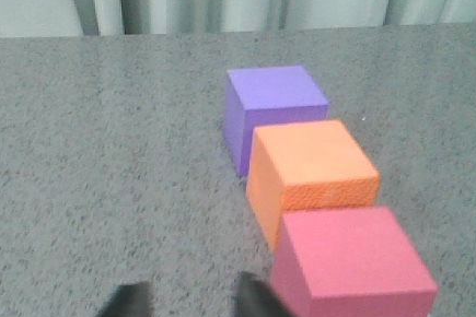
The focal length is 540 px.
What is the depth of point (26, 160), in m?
0.419
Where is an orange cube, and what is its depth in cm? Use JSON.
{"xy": [308, 164], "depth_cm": 32.0}
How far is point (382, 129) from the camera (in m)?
0.463
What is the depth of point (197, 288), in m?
0.321
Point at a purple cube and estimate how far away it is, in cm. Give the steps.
Location: (264, 95)
Opposite edges: (225, 131), (306, 73)
Size in the image = sqrt((306 - 225)^2 + (131 - 73)^2) = 100 px
Actual size: about 7.7 cm
Depth = focal length * actual size / size in the image = 540 * 7.7 / 100 = 41.6 cm
